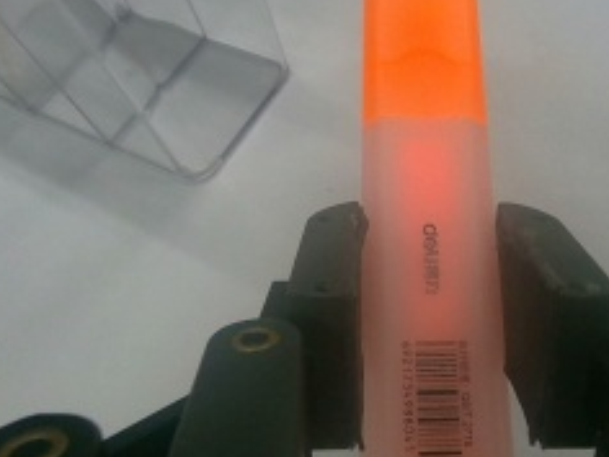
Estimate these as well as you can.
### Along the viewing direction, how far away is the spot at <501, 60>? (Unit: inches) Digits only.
7.8

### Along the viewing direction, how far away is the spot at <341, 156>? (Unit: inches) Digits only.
7.5

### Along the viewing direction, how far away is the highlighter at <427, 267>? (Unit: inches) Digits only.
3.2

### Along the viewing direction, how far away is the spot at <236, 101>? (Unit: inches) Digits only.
8.3

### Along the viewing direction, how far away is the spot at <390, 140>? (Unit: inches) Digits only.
3.5

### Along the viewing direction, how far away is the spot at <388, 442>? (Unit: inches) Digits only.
3.0

